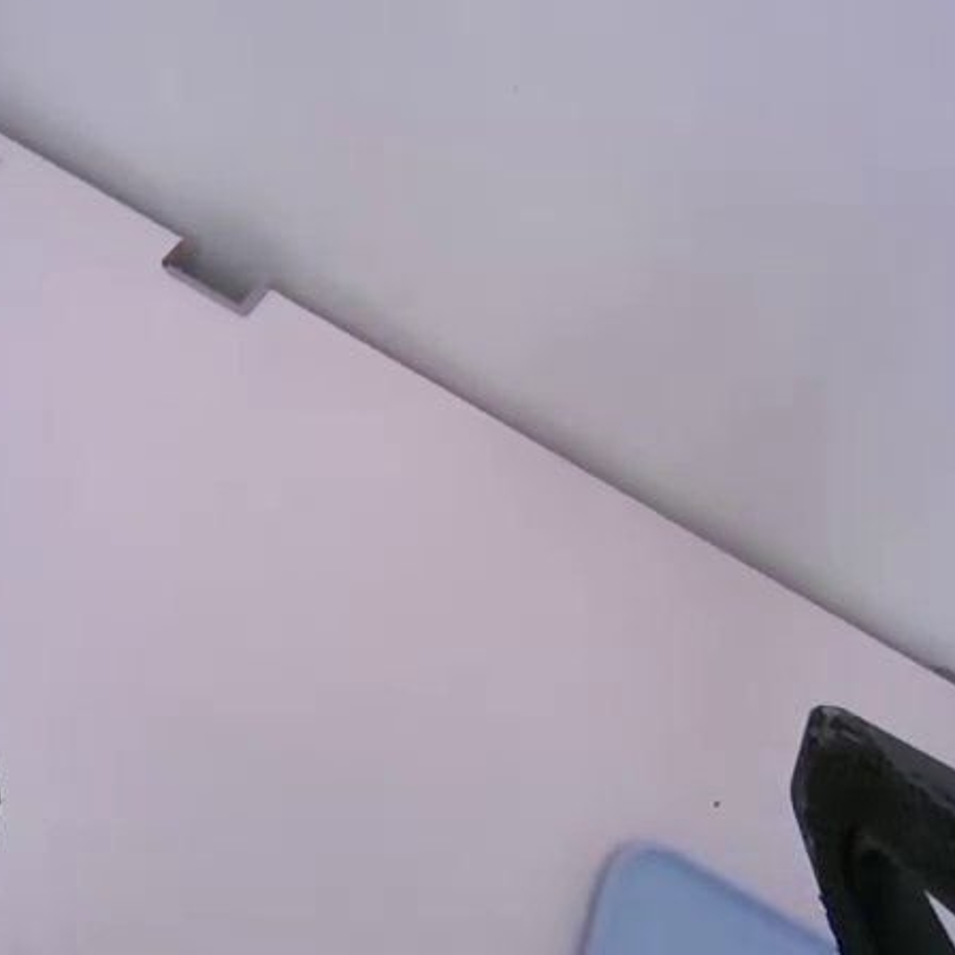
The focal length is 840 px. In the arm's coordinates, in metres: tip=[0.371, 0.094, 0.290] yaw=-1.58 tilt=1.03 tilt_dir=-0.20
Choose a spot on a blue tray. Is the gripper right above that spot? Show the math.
Blue tray: pixel (683, 911)
Where the gripper would land: (171, 910)
Gap right in the picture ≈ 0.255 m
Gap up in the picture ≈ 0.001 m
Picture right, in the arm's axes = (cos(yaw), sin(yaw)) = (cos(-1.58), sin(-1.58)) = (-0.009, -1.000)
Picture up, in the arm's axes = (-sin(yaw), cos(yaw)) = (1.000, -0.009)
Move = gap right × picture right + gap up × picture up = 0.255 × (-0.009, -1.000) + 0.001 × (1.000, -0.009) = (-0.001, -0.255) m
New position = tip + move = (0.371, 0.094) + (-0.001, -0.255) = (0.370, -0.161) m
Distance to move = √((-0.001)² + (-0.255)²) = 0.255 m
Lined up (within 0.02 m)? 0.255 ≥ 0.02, so no
